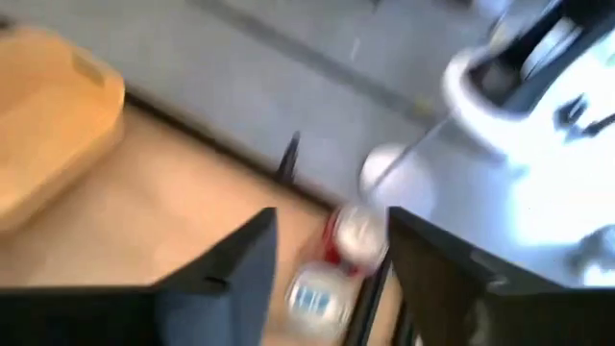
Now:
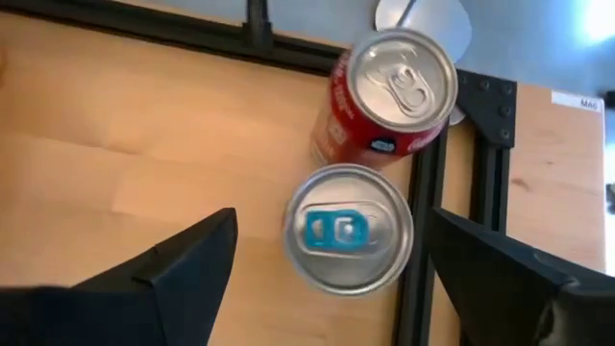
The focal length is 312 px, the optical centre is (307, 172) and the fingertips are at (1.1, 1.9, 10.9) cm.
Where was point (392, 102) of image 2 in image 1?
[354, 243]
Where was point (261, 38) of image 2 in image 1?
[286, 181]
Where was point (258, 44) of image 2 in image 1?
[283, 183]
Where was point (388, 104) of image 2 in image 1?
[352, 243]
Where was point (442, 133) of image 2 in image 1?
[383, 272]
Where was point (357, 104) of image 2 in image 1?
[337, 238]
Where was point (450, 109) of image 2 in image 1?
[383, 257]
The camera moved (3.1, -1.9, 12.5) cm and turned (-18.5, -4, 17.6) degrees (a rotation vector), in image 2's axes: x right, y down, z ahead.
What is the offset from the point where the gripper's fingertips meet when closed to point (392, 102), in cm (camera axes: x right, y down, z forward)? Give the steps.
Same point in image 1: (354, 243)
Lens distortion: small, but there's too little parallax to triangulate reliably
Estimated depth ≈ 14.8 cm
Right of the camera = (x − centre x) × depth ÷ focal length = (392 − 307) × 14.8 ÷ 312 = 4.0 cm
Down from the camera = (y − centre y) × depth ÷ focal length = (102 − 172) × 14.8 ÷ 312 = -3.3 cm
From the fingertips = (right, down, depth) − fingertips = (4.0, -3.3, 14.8) − (1.1, 1.9, 10.9) = (2.9, -5.2, 3.9) cm
Between the fingers? no
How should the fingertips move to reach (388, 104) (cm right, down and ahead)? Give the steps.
Same point in image 1: (352, 243)
Lens distortion: small, but there's too little parallax to triangulate reliably
Estimated depth ≈ 14.8 cm
Right of the camera = (x − centre x) × depth ÷ focal length = (388 − 307) × 14.8 ÷ 312 = 3.8 cm
Down from the camera = (y − centre y) × depth ÷ focal length = (104 − 172) × 14.8 ÷ 312 = -3.2 cm
From the fingertips = (right, down, depth) − fingertips = (3.8, -3.2, 14.8) − (1.1, 1.9, 10.9) = (2.7, -5.1, 3.9) cm
Between the fingers? no
